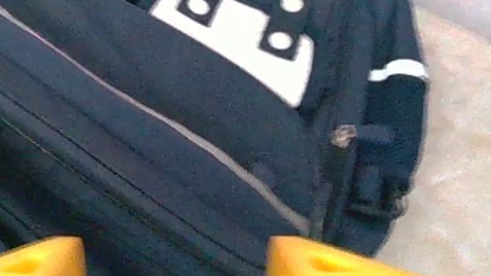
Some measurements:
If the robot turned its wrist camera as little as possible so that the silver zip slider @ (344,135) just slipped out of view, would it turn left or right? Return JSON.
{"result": "left"}
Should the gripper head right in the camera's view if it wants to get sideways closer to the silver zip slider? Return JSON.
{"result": "yes"}
